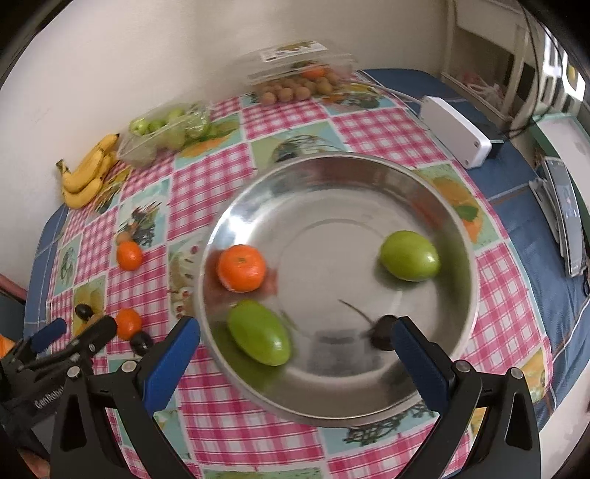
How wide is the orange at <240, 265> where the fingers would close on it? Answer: 4.1 cm.
